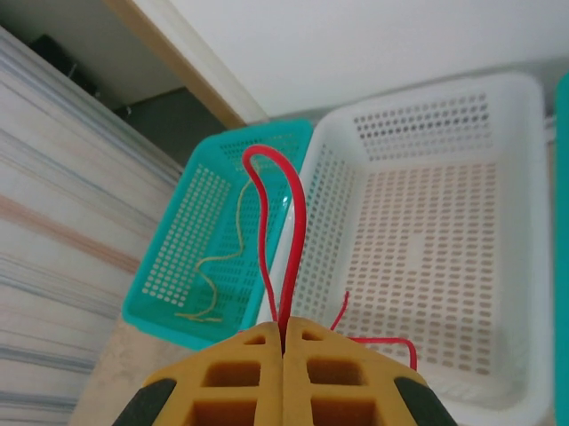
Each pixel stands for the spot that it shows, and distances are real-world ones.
distance point column 415, row 63 to point column 141, row 191:
25.4 inches
point column 429, row 165 camera range:
19.1 inches
camera-to-point column 69, row 63 distance:
126.5 inches
point column 348, row 170 observed depth:
20.6 inches
